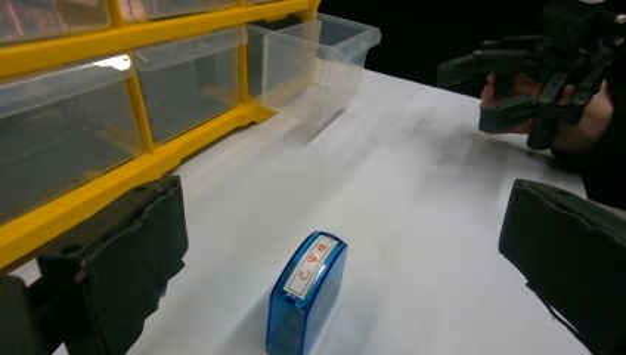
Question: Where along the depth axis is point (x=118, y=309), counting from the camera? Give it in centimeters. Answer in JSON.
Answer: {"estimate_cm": 6.4}

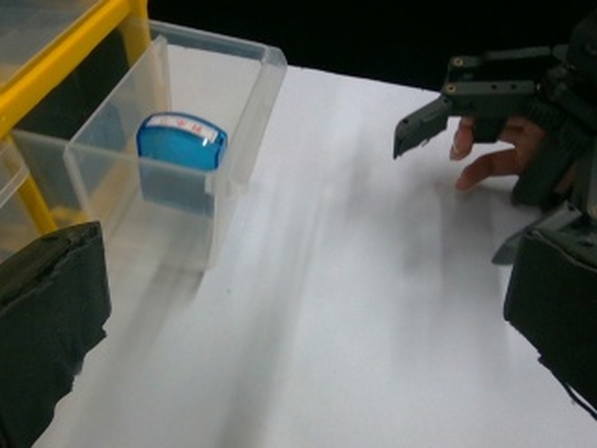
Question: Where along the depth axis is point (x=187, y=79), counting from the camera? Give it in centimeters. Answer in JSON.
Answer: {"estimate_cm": 26.1}

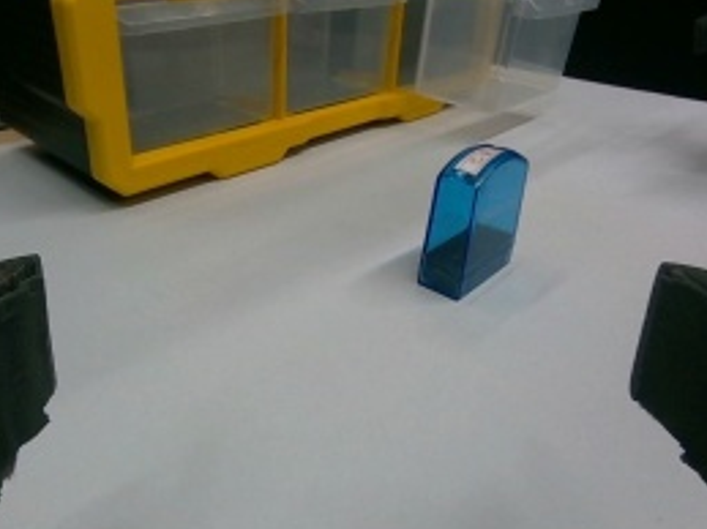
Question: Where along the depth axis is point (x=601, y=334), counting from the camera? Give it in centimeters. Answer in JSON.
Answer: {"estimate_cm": 25.5}

